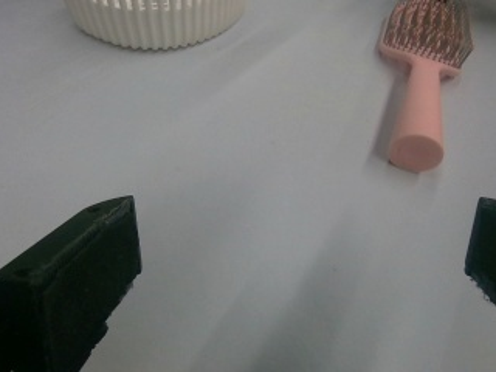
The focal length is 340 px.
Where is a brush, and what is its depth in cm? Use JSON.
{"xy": [428, 47], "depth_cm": 27.8}
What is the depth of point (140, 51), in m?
0.251
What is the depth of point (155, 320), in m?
0.141
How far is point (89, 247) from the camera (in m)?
0.067
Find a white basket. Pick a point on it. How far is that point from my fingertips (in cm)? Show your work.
Where the fingertips would meet: pixel (301, 208), depth ≈ 11.4 cm
White basket: pixel (134, 24), depth ≈ 22.7 cm
Ahead = object depth - fingertip depth = 22.7 - 11.4 = 11.3 cm
Right of the fingertips ≈ -10.4 cm
Down from the fingertips ≈ -11.8 cm
Distance = sqrt(ahead^2 + right^2 + down^2) = sqrt(11.3^2 + (-10.4)^2 + (-11.8)^2) = 19.4 cm
